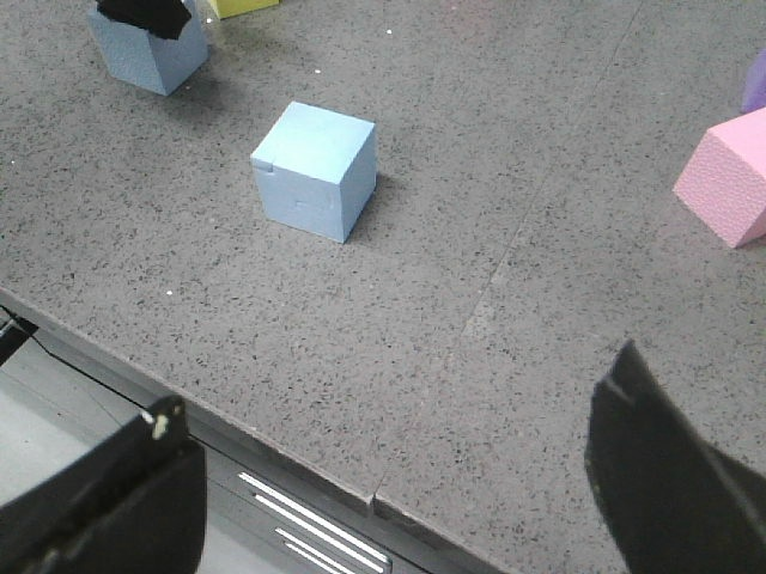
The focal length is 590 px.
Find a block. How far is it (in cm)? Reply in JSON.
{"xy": [315, 166], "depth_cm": 36.3}
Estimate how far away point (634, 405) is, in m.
0.101
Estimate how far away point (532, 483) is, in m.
0.313
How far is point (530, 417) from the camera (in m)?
0.334
